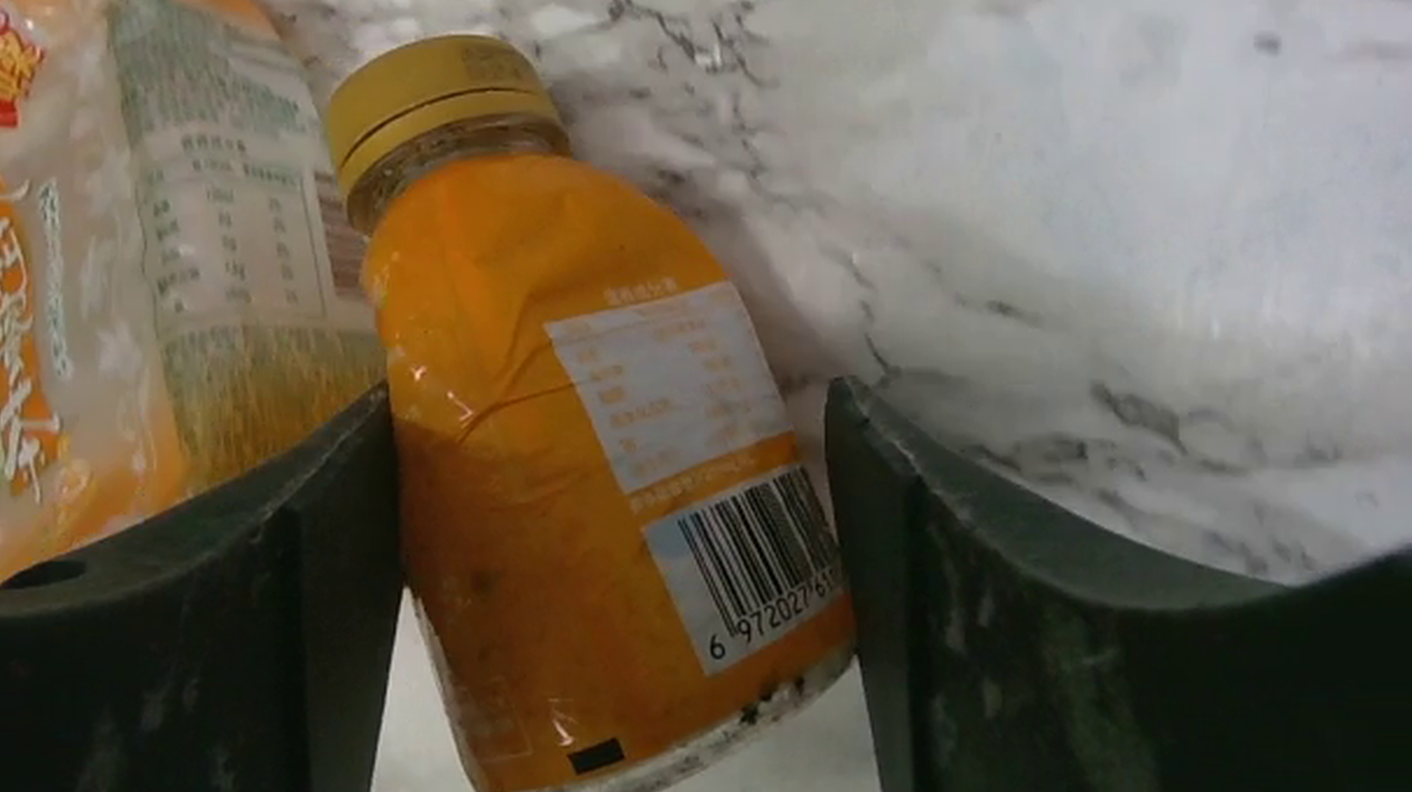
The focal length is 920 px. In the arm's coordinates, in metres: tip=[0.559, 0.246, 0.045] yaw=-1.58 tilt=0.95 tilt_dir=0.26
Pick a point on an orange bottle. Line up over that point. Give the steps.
Orange bottle: pixel (623, 553)
Where the gripper would land: (637, 398)
Offset right in the picture: about 0.012 m
Offset up in the picture: about -0.016 m
Picture right, in the arm's axes = (cos(yaw), sin(yaw)) = (cos(-1.58), sin(-1.58)) = (-0.009, -1.000)
Picture up, in the arm's axes = (-sin(yaw), cos(yaw)) = (1.000, -0.009)
Move = offset right * picture right + offset up * picture up = 0.012 * (-0.009, -1.000) + (-0.016) * (1.000, -0.009) = (-0.016, -0.012) m
Target = tip + move = (0.559, 0.246) + (-0.016, -0.012) = (0.543, 0.234) m
Length of the move = sqrt((-0.016)^2 + (-0.012)^2) = 0.02000 m
Already lined up (within 0.02 m)? 0.02000 >= 0.02, so no
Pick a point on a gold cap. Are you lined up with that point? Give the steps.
Gold cap: pixel (420, 87)
Where the gripper would land: (637, 398)
Offset right in the picture: about -0.030 m
Offset up in the picture: about 0.051 m
Picture right, in the arm's axes = (cos(yaw), sin(yaw)) = (cos(-1.58), sin(-1.58)) = (-0.009, -1.000)
Picture up, in the arm's axes = (-sin(yaw), cos(yaw)) = (1.000, -0.009)
Move = offset right * picture right + offset up * picture up = -0.030 * (-0.009, -1.000) + 0.051 * (1.000, -0.009) = (0.051, 0.030) m
Target = tip + move = (0.559, 0.246) + (0.051, 0.030) = (0.610, 0.276) m
Length of the move = sqrt(0.051^2 + 0.030^2) = 0.059 m
Lined up (within 0.02 m)? 0.059 >= 0.02, so no
